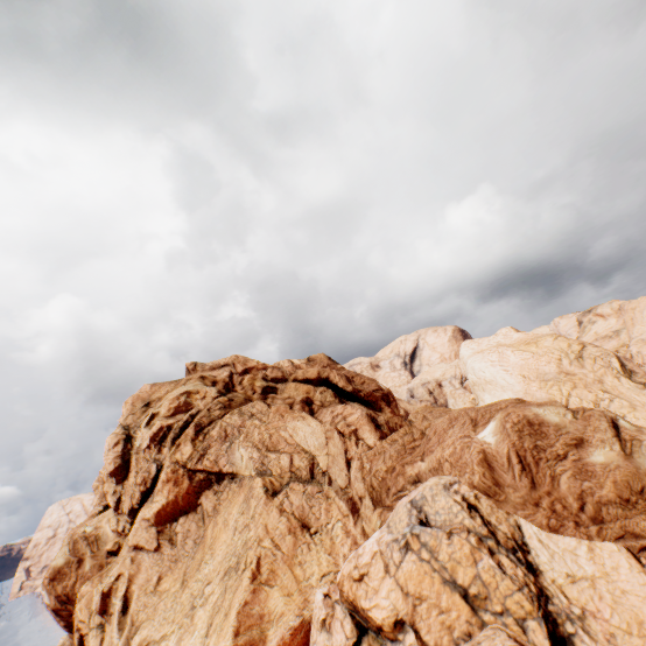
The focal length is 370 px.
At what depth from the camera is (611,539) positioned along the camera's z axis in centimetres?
2059

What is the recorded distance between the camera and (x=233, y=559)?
1012 inches

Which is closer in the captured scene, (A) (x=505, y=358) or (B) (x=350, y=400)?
(A) (x=505, y=358)

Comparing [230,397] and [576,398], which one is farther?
[230,397]

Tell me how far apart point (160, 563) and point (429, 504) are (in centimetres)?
1935

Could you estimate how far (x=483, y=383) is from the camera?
36161mm

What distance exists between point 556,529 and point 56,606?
47607 mm

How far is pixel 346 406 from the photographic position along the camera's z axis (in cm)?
3912

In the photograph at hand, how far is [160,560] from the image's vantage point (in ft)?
90.6

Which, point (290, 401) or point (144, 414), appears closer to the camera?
point (144, 414)

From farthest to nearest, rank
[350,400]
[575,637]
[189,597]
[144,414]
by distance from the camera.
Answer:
1. [350,400]
2. [144,414]
3. [189,597]
4. [575,637]

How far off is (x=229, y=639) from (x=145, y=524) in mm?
10806

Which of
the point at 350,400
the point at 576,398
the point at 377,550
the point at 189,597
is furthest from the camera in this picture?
the point at 350,400

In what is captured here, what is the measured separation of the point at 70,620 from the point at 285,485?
3090 cm

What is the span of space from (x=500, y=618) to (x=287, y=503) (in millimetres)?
14942

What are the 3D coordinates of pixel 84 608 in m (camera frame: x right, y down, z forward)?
(-17.53, 21.13, 29.39)

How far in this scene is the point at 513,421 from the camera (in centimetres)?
2441

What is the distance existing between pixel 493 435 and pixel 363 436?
14495 millimetres

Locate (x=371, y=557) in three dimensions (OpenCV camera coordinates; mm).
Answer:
(2907, 13856, 22313)

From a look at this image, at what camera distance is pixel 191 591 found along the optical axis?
83.2 feet

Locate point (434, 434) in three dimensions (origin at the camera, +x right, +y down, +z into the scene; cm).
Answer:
(881, 881, 2918)

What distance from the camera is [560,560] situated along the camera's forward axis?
20481 millimetres

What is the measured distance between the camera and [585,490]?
21565mm
